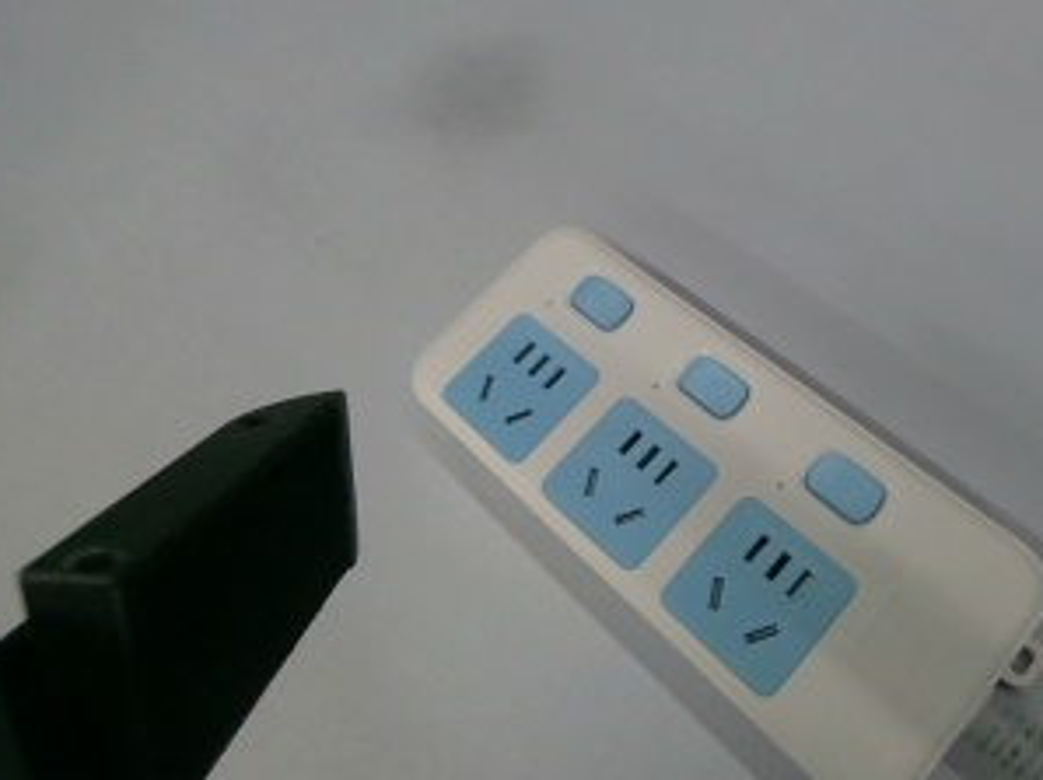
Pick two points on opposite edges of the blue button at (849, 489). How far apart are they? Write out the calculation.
True span ≈ 1.8 cm
Endpoints: (818, 463), (877, 513)
Span in pixels = √((877 − 818)² + (513 − 463)²) = 77 px
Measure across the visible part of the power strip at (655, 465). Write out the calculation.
True span ≈ 16.3 cm
Endpoints: (458, 319), (978, 705)
Span in pixels = √((978 − 458)² + (705 − 319)²) = 648 px
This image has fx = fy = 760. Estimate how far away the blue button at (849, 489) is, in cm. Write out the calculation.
Depth = focal length × true span / span in pixels = 760 × 1.8 / 77 = 17.8 cm
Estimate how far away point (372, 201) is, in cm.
28.7
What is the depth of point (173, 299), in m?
0.29
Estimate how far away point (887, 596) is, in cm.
17.0
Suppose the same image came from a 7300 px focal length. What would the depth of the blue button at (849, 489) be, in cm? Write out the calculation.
Depth = focal length × true span / span in pixels = 7300 × 1.8 / 77 = 170.6 cm
